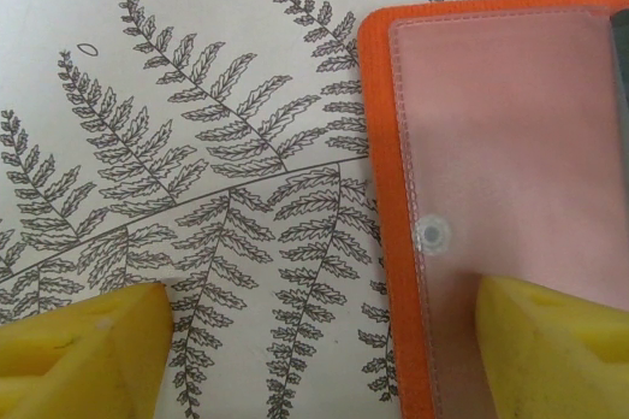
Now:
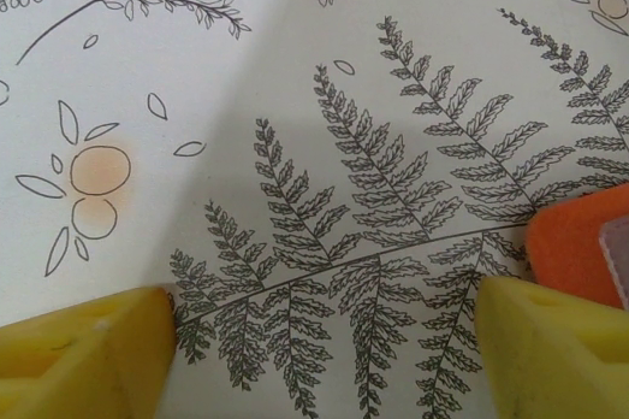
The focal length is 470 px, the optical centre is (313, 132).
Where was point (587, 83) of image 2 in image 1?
[331, 32]
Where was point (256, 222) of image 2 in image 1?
[3, 210]
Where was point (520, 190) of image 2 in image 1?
[266, 144]
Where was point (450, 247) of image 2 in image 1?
[197, 208]
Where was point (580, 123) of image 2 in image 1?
[325, 71]
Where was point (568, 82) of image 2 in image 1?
[312, 33]
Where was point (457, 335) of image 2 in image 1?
[207, 293]
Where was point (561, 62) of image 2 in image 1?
[304, 14]
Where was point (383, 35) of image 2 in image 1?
[125, 13]
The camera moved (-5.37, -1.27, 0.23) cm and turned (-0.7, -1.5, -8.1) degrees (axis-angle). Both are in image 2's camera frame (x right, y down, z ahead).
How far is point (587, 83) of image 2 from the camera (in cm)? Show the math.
In image 1: (331, 32)
Lens distortion: small
Without the rotation = (331, 32) rotated by (0.7, 1.5, 8.1) degrees = (358, 30)
Shift in x = 358 - 587 = -229 px
Pixels from centre = 358 - 313 = 45 px
Depth = (focal length * move right - pixels from centre * move ahead) / shift = (470 * (-5.37) - 45 * 0.23) / (-229) = (-2523.9 - 10.35) / (-229) = -2534.25 / (-229) = 11.1 cm
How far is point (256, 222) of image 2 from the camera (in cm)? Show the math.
In image 1: (3, 210)
Lens distortion: small
Without the rotation = (3, 210) rotated by (0.7, 1.5, 8.1) degrees = (13, 160)
Shift in x = 13 - 256 = -243 px
Pixels from centre = 13 - 313 = -300 px
Depth = (focal length * move right - pixels from centre * move ahead) / shift = (470 * (-5.37) - (-300) * 0.23) / (-243) = (-2523.9 - (-69)) / (-243) = -2454.9 / (-243) = 10.1 cm
